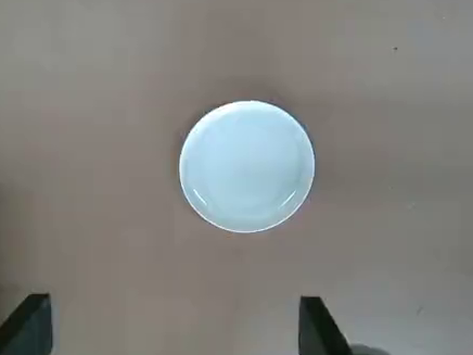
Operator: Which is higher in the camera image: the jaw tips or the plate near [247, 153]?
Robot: The plate near [247, 153] is higher in the camera image.
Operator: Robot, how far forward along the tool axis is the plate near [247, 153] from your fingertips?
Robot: 17.3 inches ahead.
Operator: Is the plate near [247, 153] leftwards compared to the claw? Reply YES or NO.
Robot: NO
